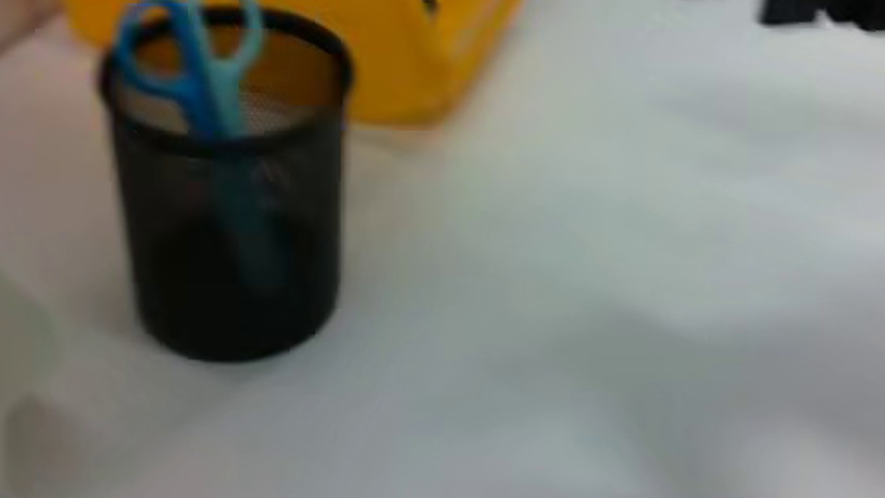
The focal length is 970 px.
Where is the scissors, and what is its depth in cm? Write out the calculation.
Location: (204, 88)
Endpoints: (118, 38), (251, 66)
Size in pixels = sqrt((251 - 118)^2 + (66 - 38)^2) = 136 px
Physical size ≈ 4.4 cm
Depth = focal length * physical size / size in pixels = 970 * 4.4 / 136 = 31.4 cm
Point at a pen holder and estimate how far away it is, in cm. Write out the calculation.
Location: (231, 221)
Endpoints: (124, 208), (341, 171)
Size in pixels = sqrt((341 - 124)^2 + (208 - 171)^2) = 220 px
Physical size ≈ 7.2 cm
Depth = focal length * physical size / size in pixels = 970 * 7.2 / 220 = 31.7 cm
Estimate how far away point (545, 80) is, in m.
0.511
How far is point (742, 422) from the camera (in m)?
0.348
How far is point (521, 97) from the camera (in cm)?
49.6
